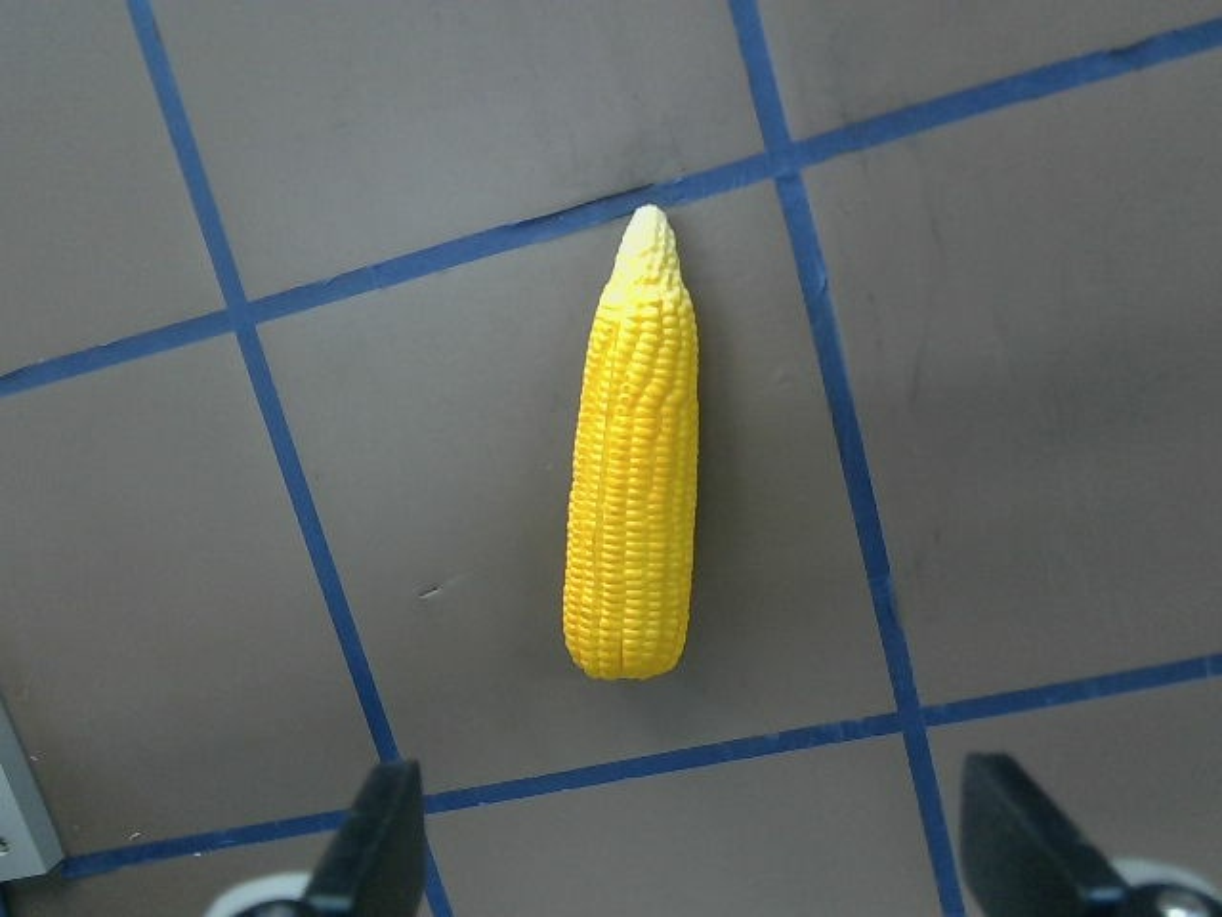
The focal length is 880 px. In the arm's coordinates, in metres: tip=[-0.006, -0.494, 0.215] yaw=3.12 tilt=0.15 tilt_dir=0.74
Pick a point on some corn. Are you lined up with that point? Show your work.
Corn: at (634, 449)
Going straight down, the gripper lands at: (702, 488)
Error right in the image: about -0.025 m
Error up in the image: about 0.025 m
Image right, in the arm's axes = (cos(yaw), sin(yaw)) = (cos(3.12), sin(3.12)) = (-1.000, 0.022)
Image up, in the arm's axes = (-sin(yaw), cos(yaw)) = (-0.022, -1.000)
Move = error right * image right + error up * image up = -0.025 * (-1.000, 0.022) + 0.025 * (-0.022, -1.000) = (0.024, -0.026) m
Target = tip + move = (-0.006, -0.494) + (0.024, -0.026) = (0.018, -0.520) m
Length of the move = sqrt(0.024^2 + (-0.026)^2) = 0.035 m
Lined up (within 0.02 m)? 0.035 >= 0.02, so no
